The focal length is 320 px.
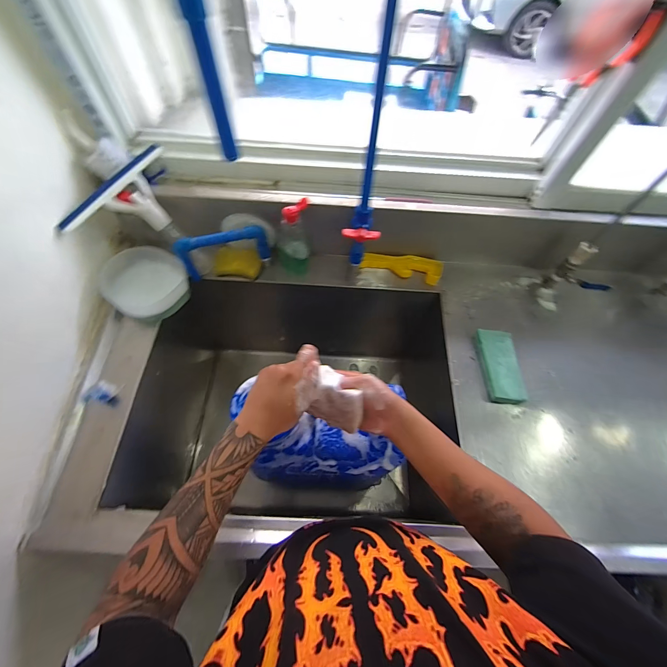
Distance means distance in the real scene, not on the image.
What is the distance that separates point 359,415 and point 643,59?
27.56 inches

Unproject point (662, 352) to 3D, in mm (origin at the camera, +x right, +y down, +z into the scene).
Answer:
(776, 46, 766)

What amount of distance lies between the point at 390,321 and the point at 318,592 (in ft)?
2.624

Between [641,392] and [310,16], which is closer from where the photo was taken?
[641,392]

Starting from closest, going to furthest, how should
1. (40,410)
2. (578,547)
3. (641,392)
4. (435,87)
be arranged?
1. (578,547)
2. (40,410)
3. (641,392)
4. (435,87)

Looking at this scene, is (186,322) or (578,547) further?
(186,322)

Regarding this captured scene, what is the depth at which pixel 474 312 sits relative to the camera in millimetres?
702

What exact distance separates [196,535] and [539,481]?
553 millimetres

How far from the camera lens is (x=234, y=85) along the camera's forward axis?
2.891ft

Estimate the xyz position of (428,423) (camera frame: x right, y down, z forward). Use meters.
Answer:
(0.124, 0.118, 0.425)

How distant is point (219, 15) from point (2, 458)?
99.6cm

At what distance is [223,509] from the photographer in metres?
0.373

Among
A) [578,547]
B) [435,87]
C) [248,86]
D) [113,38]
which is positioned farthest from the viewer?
[435,87]

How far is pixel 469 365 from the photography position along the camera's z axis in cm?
64.2

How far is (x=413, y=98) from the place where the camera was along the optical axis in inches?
79.86

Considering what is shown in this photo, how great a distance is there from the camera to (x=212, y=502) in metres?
0.363

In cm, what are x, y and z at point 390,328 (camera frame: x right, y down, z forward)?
(18.1, -1.7, 103.1)

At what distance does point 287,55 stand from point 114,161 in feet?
6.470

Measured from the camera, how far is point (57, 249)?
55.2cm

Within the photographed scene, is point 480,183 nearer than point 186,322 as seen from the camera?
Yes

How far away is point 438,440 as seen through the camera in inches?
16.47

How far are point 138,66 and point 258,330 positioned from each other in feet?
2.377

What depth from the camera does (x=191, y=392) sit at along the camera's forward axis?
3.394 ft
